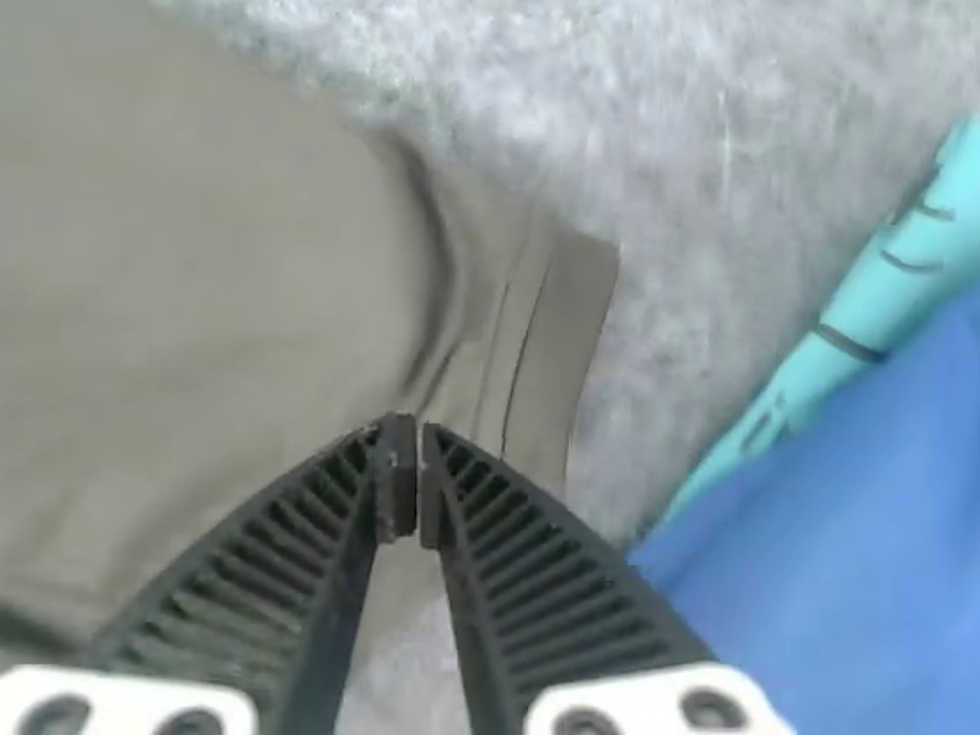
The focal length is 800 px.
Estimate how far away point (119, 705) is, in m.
0.060
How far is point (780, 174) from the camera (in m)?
0.201
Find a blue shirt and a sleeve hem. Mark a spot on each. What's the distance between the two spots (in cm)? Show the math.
Blue shirt: at (883, 578), depth ≈ 18.3 cm
Sleeve hem: at (546, 330), depth ≈ 20.2 cm
Offset across the image ≈ 9.4 cm
Depth offset = 20.2 − 18.3 = 1.9 cm
Distance = √(offset across the image² + depth offset²) = √(9.4² + 1.9²) = 9.6 cm
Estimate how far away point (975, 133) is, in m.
0.193
